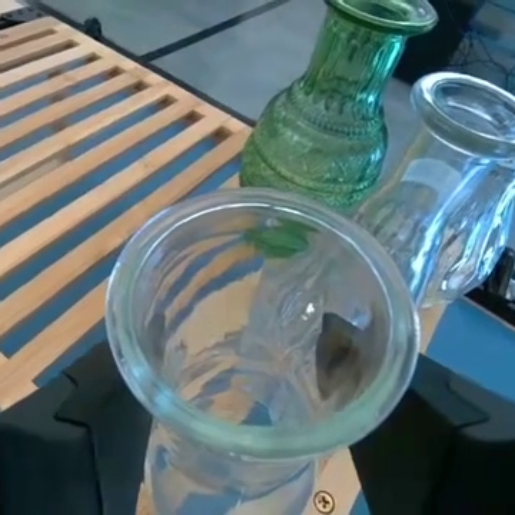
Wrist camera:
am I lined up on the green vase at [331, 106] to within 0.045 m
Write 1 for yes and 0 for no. 0
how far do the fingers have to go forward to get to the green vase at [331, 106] 128 mm.
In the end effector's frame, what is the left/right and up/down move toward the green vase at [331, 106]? Right by 47 mm; up by 45 mm.
